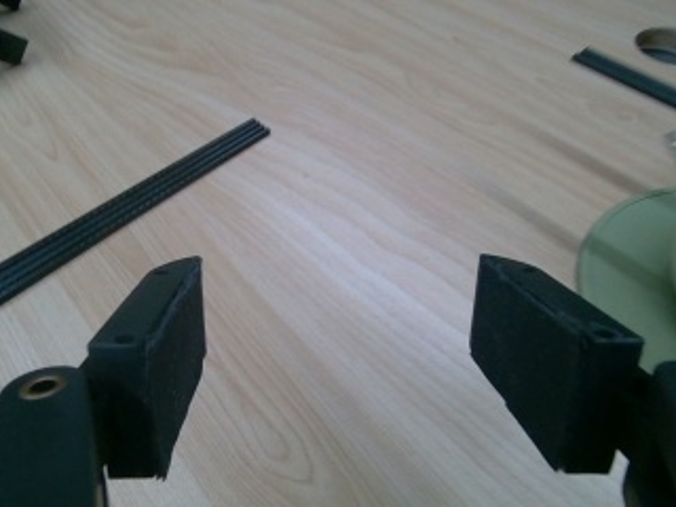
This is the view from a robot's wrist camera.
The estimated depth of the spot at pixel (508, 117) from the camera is 316 mm.
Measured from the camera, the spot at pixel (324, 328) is 229 mm away.
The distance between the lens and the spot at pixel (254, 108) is 321 mm.
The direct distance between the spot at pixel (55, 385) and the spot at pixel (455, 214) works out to 237 mm.
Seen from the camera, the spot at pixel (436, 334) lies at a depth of 228 mm.
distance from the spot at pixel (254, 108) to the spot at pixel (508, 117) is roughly 173 mm
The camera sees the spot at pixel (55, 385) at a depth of 62 mm.
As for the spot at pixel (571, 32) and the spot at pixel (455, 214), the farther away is the spot at pixel (571, 32).
